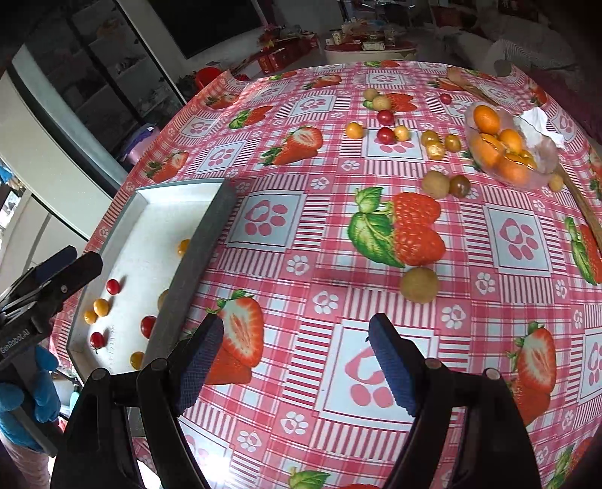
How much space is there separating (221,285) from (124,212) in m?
0.243

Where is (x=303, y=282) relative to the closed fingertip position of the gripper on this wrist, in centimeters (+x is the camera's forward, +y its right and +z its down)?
(5.4, 0.6, -1.7)

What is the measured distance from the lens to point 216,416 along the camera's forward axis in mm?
146

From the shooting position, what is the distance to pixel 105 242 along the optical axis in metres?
0.269

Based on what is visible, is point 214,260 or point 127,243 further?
point 127,243

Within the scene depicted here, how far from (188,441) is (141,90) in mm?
2108

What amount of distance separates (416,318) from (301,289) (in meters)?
0.090

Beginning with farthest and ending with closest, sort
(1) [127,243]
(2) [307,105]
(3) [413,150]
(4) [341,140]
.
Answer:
(2) [307,105], (1) [127,243], (4) [341,140], (3) [413,150]

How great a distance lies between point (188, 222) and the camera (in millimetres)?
261

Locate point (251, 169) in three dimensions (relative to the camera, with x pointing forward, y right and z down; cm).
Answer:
(28.0, -5.6, -11.3)

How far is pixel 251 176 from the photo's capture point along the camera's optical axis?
0.273m

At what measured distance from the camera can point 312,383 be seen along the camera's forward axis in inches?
5.64

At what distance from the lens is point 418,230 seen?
0.173m

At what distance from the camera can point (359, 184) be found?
213mm

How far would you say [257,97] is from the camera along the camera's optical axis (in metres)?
0.425

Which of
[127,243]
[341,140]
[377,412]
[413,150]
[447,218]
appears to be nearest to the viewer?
[377,412]

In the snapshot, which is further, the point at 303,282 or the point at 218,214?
the point at 218,214

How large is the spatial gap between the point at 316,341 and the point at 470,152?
0.248 metres

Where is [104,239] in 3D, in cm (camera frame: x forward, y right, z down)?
(28.8, -31.5, -2.9)

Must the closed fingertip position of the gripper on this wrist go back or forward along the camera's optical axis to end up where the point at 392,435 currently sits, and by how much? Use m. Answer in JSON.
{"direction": "back", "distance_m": 0.021}

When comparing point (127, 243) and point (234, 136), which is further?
point (234, 136)

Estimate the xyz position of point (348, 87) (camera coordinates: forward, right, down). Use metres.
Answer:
(0.335, 0.100, -0.313)

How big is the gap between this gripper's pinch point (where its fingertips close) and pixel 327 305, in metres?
0.045

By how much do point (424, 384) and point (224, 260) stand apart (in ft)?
0.644

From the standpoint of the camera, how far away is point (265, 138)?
312mm

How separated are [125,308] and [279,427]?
229mm

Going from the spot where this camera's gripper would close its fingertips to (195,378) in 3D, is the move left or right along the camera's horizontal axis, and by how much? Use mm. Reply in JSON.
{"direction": "left", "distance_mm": 39}
